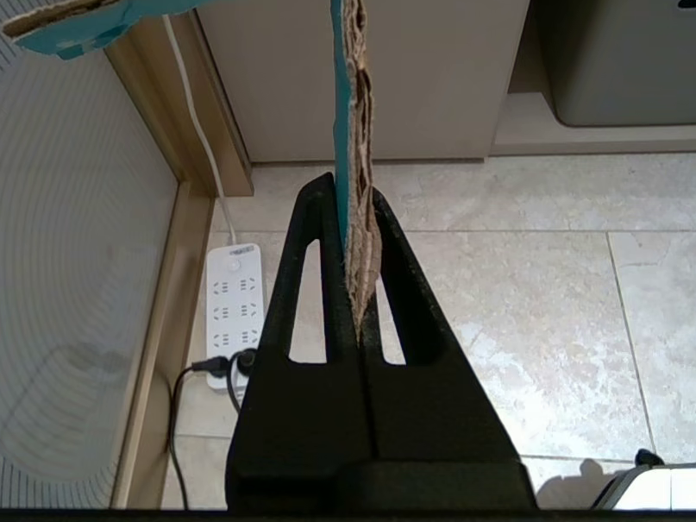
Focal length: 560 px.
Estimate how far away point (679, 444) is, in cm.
68.9
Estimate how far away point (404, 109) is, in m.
0.826
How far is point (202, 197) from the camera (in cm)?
91.4
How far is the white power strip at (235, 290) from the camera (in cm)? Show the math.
Physical size ≈ 16.8 cm
Endpoints: (235, 245), (235, 351)
Size in the image = 351 − 245 = 106 px
Distance = focal length × physical size ÷ size in the image = 560 × 16.8 ÷ 106 = 88.8 cm
